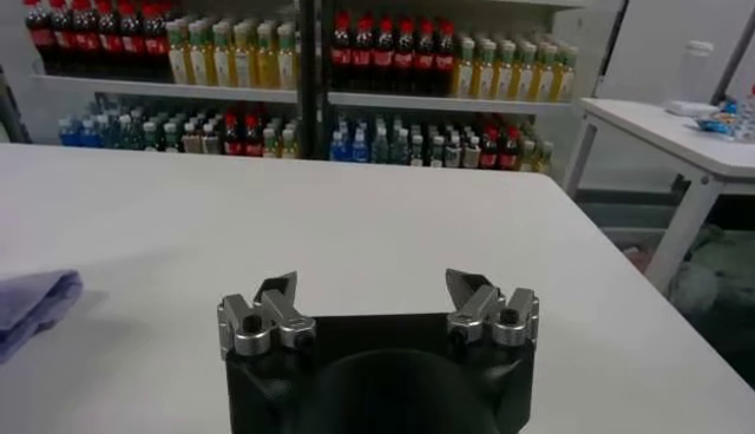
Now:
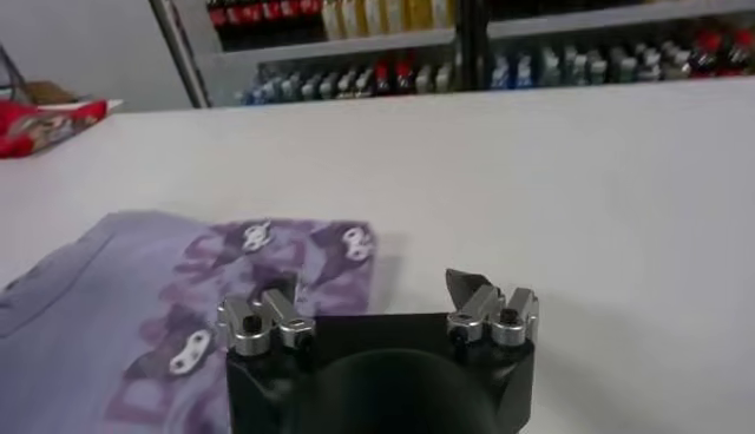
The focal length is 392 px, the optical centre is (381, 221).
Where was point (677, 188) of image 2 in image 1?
[392, 247]
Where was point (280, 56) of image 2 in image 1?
[119, 89]
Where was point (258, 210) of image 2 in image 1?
[37, 255]
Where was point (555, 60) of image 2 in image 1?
[384, 130]
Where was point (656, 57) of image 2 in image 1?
[458, 137]
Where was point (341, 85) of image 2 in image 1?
[187, 127]
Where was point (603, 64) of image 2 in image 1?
[421, 137]
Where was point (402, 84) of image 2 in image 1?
[250, 134]
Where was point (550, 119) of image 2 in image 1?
[330, 188]
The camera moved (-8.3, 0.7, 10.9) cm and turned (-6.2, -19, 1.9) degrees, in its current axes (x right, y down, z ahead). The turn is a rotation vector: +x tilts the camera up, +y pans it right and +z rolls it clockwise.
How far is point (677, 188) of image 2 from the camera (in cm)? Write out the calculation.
In image 1: (392, 247)
Lens distortion: small
With the camera's turn undone = (392, 247) rotated by (6.2, 19, -1.9) degrees = (529, 202)
Disparity in x = 529 - 677 = -148 px
Pixels from centre = 529 - 381 = 148 px
Depth = (focal length * move right - pixels from centre * move ahead) / disparity = (392 * (-8.3) - 148 * 10.9) / (-148) = (-3253.6 - 1613.2) / (-148) = -4866.8 / (-148) = 32.9 cm
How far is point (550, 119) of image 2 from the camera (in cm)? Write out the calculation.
In image 1: (330, 188)
Lens distortion: small
With the camera's turn undone = (330, 188) rotated by (6.2, 19, -1.9) degrees = (460, 143)
Disparity in x = 460 - 550 = -90 px
Pixels from centre = 460 - 381 = 79 px
Depth = (focal length * move right - pixels from centre * move ahead) / disparity = (392 * (-8.3) - 79 * 10.9) / (-90) = (-3253.6 - 861.1) / (-90) = -4114.7 / (-90) = 45.7 cm
